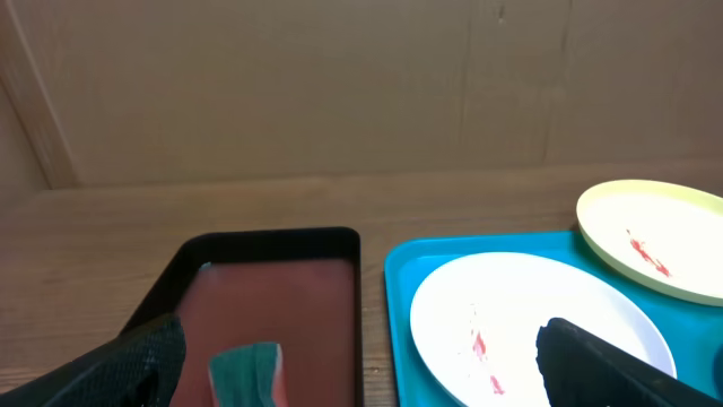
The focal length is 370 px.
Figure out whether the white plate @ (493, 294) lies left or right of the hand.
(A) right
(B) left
A
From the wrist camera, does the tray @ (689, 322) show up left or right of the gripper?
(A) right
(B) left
A
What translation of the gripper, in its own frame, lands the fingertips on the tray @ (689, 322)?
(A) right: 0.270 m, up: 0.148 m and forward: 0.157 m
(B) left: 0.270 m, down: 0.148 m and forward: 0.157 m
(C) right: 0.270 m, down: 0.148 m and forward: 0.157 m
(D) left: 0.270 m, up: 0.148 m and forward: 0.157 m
C
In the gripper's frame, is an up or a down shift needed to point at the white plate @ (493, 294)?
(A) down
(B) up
A
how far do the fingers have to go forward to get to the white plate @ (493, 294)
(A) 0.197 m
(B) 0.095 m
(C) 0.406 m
A
